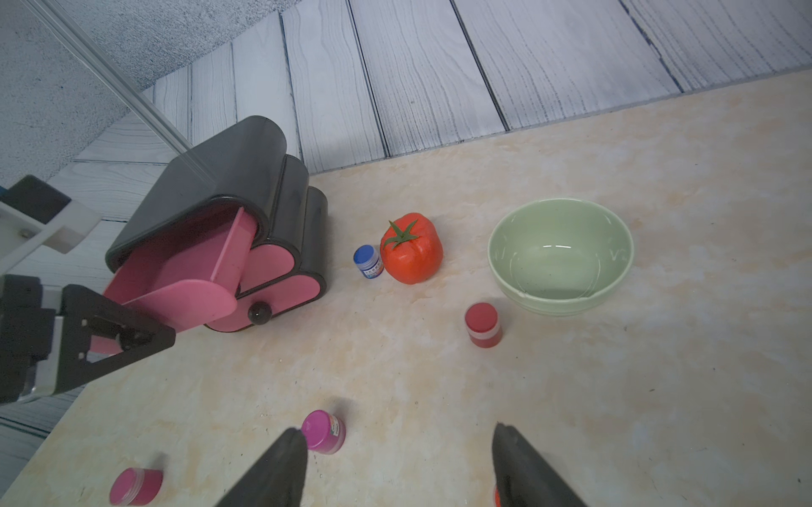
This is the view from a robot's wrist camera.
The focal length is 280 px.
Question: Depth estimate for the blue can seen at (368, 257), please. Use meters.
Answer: It's 0.38 m away.

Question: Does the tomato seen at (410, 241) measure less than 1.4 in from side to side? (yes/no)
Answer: no

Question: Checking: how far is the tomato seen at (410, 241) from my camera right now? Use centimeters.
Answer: Maybe 32 cm.

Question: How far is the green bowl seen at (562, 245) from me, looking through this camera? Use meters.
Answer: About 0.29 m.

